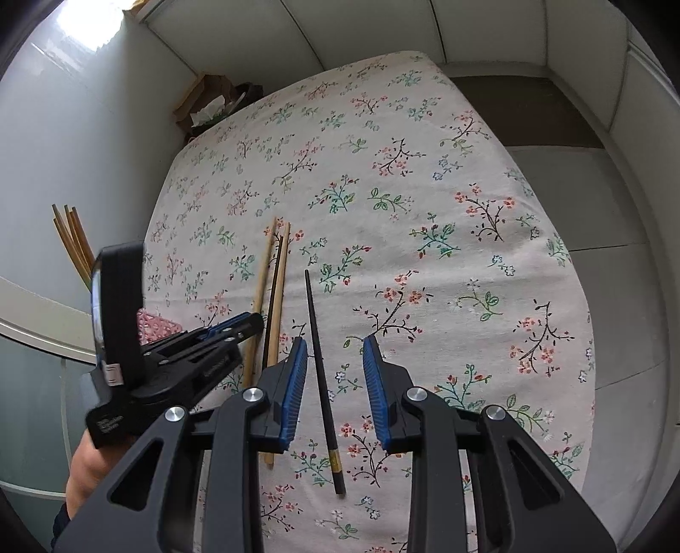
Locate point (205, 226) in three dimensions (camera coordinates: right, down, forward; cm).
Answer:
(-18.3, -7.9, 33.3)

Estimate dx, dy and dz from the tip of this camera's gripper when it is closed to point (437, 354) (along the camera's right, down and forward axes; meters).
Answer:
(0.072, 0.015, 0.043)

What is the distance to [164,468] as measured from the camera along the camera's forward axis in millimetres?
41

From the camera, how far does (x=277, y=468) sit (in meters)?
0.187

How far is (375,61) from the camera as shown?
1.031ft

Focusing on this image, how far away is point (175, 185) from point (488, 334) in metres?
0.537

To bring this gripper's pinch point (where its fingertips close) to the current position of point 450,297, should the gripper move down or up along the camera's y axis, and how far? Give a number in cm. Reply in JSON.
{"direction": "up", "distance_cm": 2.5}

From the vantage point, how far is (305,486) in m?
0.172

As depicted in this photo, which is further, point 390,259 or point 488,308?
point 390,259

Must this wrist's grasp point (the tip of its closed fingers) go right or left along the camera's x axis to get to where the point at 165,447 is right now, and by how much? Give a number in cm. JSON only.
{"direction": "left", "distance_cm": 4.6}

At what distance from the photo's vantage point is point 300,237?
257 mm

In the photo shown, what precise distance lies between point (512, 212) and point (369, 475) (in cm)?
23.9

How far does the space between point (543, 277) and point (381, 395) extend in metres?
0.167

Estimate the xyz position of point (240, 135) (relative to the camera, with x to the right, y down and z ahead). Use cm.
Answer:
(-16.2, -25.0, 37.6)

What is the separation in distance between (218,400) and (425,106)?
0.402 meters

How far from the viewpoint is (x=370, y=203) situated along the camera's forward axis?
23.7cm

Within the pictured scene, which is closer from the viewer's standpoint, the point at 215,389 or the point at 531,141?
the point at 215,389

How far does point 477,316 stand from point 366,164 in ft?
0.605

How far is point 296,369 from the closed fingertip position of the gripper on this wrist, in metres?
0.039

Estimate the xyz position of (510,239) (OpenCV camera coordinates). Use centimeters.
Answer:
(14.0, -3.4, 17.4)

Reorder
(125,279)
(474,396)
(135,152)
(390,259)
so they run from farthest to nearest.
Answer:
(135,152)
(390,259)
(474,396)
(125,279)

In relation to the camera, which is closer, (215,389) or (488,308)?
(488,308)

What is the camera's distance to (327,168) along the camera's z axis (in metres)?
0.272

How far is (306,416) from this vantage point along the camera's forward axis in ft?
0.641

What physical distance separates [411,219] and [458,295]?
78mm

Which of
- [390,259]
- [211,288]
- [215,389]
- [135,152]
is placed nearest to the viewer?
[390,259]

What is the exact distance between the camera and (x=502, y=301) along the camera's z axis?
0.535 feet
